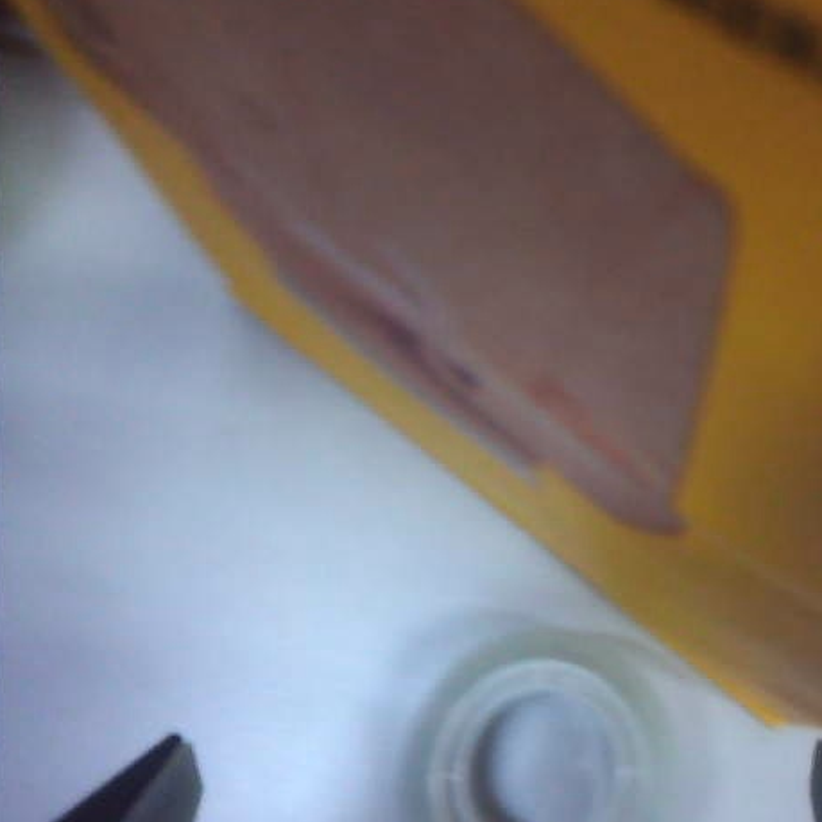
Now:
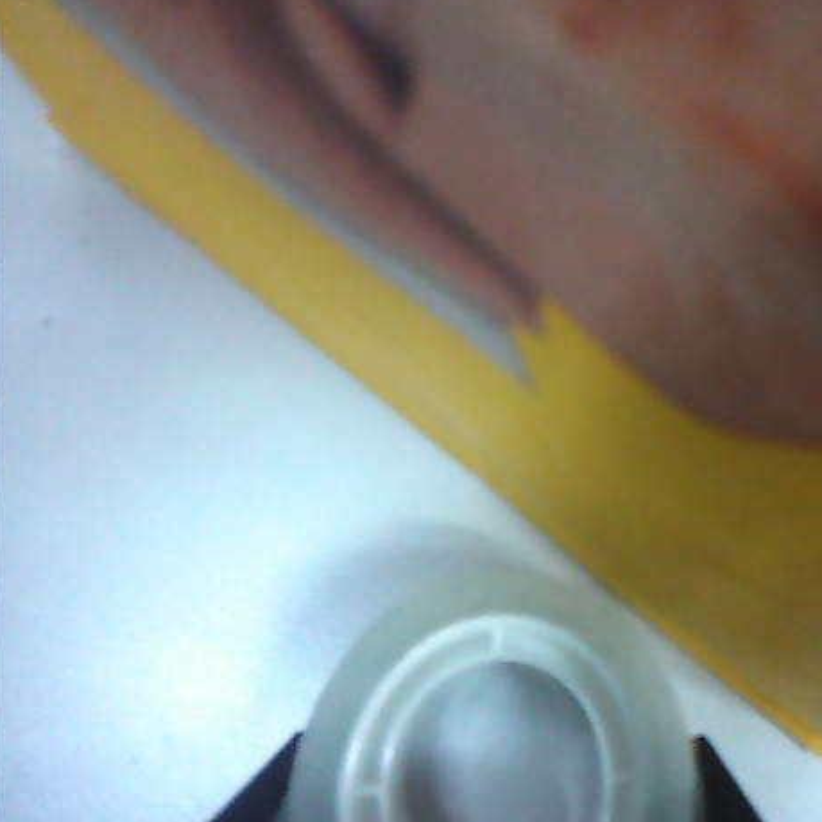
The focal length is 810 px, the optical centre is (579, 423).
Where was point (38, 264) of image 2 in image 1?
[215, 389]
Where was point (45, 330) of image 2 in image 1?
[223, 436]
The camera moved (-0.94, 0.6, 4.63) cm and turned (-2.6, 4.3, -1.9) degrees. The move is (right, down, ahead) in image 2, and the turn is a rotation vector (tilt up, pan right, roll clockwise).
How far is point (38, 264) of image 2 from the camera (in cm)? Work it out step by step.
In image 1: (215, 389)
Lens distortion: small
Without the rotation = (215, 389) rotated by (2.6, -4.3, 1.9) degrees = (140, 336)
Disparity in x = 140 - 38 = 102 px
Pixels from centre = 140 - 579 = -439 px
Depth = (focal length * move right - pixels from centre * move ahead) / disparity = (810 * (-0.94) - (-439) * 4.63) / 102 = (-761.4 - (-2032.57)) / 102 = 1271.17 / 102 = 12.5 cm
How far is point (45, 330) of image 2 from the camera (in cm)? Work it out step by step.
In image 1: (223, 436)
Lens distortion: small
Without the rotation = (223, 436) rotated by (2.6, -4.3, 1.9) degrees = (148, 386)
Disparity in x = 148 - 45 = 103 px
Pixels from centre = 148 - 579 = -431 px
Depth = (focal length * move right - pixels from centre * move ahead) / disparity = (810 * (-0.94) - (-431) * 4.63) / 103 = (-761.4 - (-1995.53)) / 103 = 1234.13 / 103 = 12.0 cm
